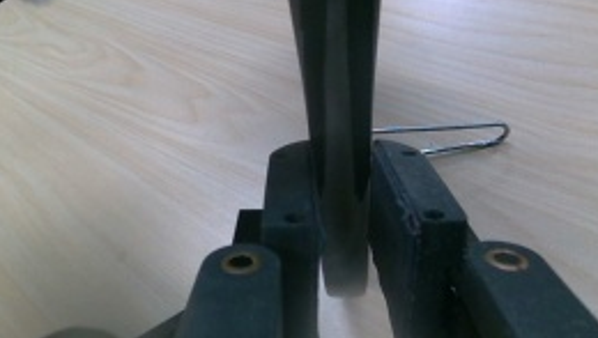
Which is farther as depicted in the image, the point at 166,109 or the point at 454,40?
the point at 166,109

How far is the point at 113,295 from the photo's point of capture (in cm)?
23.6

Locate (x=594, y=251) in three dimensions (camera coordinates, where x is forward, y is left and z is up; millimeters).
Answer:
(189, -112, -31)

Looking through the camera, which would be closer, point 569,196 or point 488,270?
point 488,270

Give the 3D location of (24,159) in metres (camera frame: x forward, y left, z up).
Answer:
(0.327, 0.180, 0.006)

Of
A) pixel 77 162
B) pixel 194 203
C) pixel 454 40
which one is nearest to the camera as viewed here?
pixel 194 203

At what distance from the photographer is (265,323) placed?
0.197 ft

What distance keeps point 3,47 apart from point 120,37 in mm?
135

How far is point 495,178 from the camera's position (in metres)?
0.221

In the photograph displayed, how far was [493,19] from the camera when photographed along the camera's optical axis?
0.946 feet

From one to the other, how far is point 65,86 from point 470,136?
0.293 m

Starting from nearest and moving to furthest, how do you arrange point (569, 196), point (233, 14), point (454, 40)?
point (569, 196), point (454, 40), point (233, 14)

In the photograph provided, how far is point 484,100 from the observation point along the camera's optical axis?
0.251m

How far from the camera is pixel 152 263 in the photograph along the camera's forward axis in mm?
242

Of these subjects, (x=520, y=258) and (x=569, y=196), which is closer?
(x=520, y=258)

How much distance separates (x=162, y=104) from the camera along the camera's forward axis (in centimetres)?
32.3

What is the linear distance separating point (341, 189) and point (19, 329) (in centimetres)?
21.9

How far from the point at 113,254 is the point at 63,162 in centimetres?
9.5

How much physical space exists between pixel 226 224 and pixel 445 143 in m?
0.113

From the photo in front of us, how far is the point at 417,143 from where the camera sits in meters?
0.245

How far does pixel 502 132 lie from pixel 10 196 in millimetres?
284

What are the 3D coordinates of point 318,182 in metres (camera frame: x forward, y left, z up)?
(0.088, -0.003, -0.002)

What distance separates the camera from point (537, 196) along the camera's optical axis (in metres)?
0.210
